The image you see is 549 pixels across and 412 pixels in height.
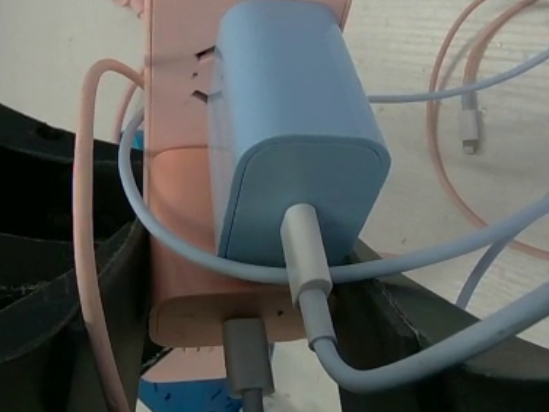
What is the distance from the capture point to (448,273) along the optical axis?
11.52 inches

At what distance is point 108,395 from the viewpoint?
0.095 m

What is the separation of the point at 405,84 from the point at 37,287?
0.699 feet

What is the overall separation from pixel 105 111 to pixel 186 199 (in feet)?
1.226

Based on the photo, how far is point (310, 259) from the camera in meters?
0.097

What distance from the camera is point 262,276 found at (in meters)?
0.111

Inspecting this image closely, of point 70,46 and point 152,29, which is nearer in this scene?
point 152,29

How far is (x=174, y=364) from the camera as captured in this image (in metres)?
0.190

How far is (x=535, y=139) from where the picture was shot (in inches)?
10.20

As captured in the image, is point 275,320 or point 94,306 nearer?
point 94,306

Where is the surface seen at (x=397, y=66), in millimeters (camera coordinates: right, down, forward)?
(64, -73, 299)

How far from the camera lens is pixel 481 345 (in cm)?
7.3

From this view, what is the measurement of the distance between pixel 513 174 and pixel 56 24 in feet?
1.434

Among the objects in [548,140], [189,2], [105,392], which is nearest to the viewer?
[105,392]

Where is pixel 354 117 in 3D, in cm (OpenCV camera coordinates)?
(1.3, -1.5, 9.7)

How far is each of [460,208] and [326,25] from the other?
0.194m

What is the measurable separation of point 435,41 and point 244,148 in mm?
221

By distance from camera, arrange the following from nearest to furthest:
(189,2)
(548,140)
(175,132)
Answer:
(189,2) < (175,132) < (548,140)

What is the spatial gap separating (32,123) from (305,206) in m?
0.123

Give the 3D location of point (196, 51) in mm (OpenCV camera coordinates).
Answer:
(-17, -33, 122)

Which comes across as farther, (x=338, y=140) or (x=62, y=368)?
(x=338, y=140)

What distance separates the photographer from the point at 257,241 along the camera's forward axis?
0.111 metres

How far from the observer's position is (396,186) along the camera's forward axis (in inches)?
12.07
